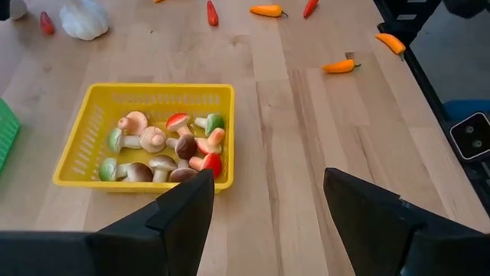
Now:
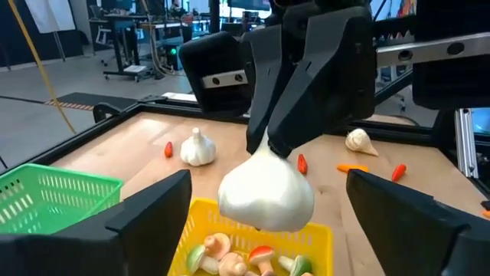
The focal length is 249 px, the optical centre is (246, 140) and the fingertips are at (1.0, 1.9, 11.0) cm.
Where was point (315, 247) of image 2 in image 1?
[221, 104]
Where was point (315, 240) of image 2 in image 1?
[221, 99]
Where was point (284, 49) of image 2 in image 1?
out of view
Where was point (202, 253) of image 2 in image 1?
[120, 135]
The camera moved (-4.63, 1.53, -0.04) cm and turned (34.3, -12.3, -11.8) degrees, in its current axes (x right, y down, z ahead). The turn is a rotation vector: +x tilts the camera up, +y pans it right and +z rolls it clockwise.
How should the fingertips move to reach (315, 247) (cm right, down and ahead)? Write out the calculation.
Match in image 1: (221, 104)
Lens distortion: small
Without the rotation = (221, 104) rotated by (-34.3, 12.3, 11.8) degrees = (268, 262)
Disparity in x = 268 − 315 = -47 px
Pixels from centre = 268 − 246 = 22 px
Depth = (focal length × move right − pixels from centre × move ahead) / disparity = (249 × (-4.63) − 22 × (-0.04)) / (-47) = (-1152.87 − (-0.88)) / (-47) = -1151.99 / (-47) = 24.5 cm
Right of the camera = (x − centre x) × depth / focal length = (315 − 246) × 24.5 / 249 = 6.8 cm
Down from the camera = (y − centre y) × depth / focal length = (247 − 140) × 24.5 / 249 = 10.5 cm
From the fingertips = (right, down, depth) − fingertips = (6.8, 10.5, 24.5) − (1.0, 1.9, 11.0) = (5.8, 8.6, 13.5) cm
Between the fingers? no
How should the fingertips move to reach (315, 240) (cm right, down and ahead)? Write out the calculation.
Match in image 1: (221, 99)
Lens distortion: small
Without the rotation = (221, 99) rotated by (-34.3, 12.3, 11.8) degrees = (269, 257)
Disparity in x = 269 − 315 = -46 px
Pixels from centre = 269 − 246 = 23 px
Depth = (focal length × move right − pixels from centre × move ahead) / disparity = (249 × (-4.63) − 23 × (-0.04)) / (-46) = (-1152.87 − (-0.92)) / (-46) = -1151.95 / (-46) = 25.0 cm
Right of the camera = (x − centre x) × depth / focal length = (315 − 246) × 25.0 / 249 = 6.9 cm
Down from the camera = (y − centre y) × depth / focal length = (240 − 140) × 25.0 / 249 = 10.0 cm
From the fingertips = (right, down, depth) − fingertips = (6.9, 10.0, 25.0) − (1.0, 1.9, 11.0) = (5.9, 8.1, 14.0) cm
Between the fingers? no
